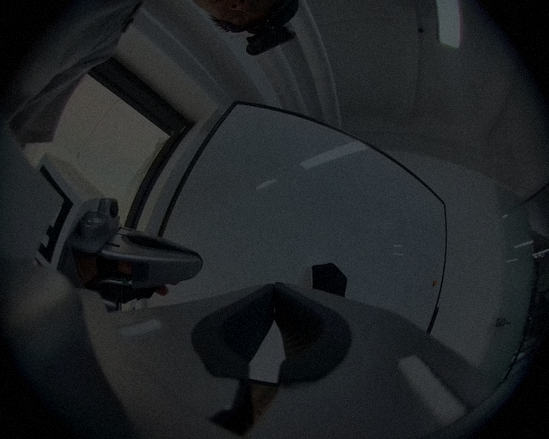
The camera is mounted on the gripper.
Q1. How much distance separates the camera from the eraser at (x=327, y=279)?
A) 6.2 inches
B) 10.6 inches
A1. B

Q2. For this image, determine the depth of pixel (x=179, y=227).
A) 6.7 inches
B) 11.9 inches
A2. B

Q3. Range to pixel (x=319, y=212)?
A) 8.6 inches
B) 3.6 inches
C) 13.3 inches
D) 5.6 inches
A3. C

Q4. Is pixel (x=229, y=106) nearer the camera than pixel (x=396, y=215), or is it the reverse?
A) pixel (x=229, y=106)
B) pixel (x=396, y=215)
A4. B

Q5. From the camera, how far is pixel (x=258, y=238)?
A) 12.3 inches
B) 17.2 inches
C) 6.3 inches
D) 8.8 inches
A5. A

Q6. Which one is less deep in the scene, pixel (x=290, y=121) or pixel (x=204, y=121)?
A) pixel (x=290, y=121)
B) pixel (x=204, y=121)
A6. A

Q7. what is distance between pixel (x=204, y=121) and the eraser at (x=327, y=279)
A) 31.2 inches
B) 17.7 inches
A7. A

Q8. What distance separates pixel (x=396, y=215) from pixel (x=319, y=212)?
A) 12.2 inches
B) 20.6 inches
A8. A

